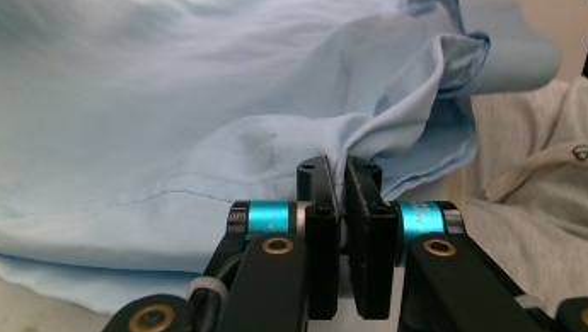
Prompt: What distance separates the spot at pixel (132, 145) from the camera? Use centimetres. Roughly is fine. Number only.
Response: 23

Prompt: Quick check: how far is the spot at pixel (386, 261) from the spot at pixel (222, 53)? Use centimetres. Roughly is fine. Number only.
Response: 25

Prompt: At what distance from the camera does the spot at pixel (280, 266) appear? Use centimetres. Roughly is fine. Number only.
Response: 7

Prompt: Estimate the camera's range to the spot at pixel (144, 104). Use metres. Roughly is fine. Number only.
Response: 0.26

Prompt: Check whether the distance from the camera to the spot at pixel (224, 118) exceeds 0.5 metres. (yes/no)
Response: No

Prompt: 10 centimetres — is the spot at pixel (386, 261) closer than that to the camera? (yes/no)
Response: Yes

